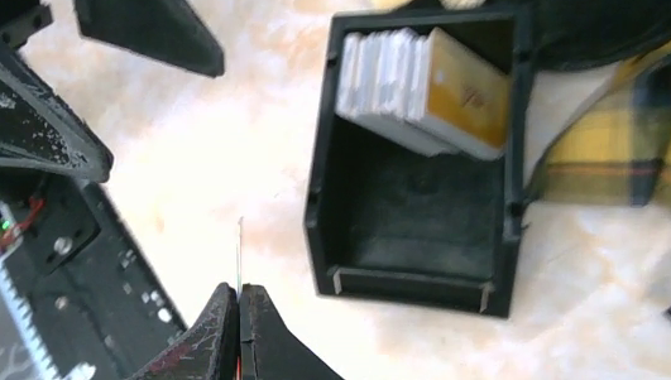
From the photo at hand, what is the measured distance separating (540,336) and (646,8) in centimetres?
19.8

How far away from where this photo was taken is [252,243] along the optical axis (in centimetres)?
42.3

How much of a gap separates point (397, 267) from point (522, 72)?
14.9cm

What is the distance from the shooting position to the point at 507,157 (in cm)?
31.6

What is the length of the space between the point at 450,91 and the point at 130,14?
0.660ft

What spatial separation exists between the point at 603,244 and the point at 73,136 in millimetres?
325

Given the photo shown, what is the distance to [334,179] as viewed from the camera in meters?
0.358

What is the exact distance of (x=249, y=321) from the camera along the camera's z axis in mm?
109

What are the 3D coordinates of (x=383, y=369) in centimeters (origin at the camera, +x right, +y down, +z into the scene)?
(3.2, 12.3, 37.6)

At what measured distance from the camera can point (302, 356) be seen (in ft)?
0.297

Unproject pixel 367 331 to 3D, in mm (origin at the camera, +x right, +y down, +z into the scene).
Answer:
(21, 99, 385)

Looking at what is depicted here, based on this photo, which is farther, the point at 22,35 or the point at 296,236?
the point at 296,236

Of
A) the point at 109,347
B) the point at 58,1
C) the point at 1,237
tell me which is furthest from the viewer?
the point at 58,1

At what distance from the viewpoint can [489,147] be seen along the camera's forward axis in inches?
14.97

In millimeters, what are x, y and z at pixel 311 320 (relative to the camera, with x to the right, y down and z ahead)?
(-18, 95, 396)

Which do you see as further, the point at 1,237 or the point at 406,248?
the point at 1,237

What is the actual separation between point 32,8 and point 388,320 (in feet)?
0.941

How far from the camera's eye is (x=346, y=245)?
39.2 centimetres

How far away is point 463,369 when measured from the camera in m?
0.365

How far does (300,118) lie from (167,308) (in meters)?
0.187

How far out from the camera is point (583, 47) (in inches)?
13.75

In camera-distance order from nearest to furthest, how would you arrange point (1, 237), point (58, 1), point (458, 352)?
1. point (458, 352)
2. point (1, 237)
3. point (58, 1)

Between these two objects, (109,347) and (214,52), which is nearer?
(214,52)
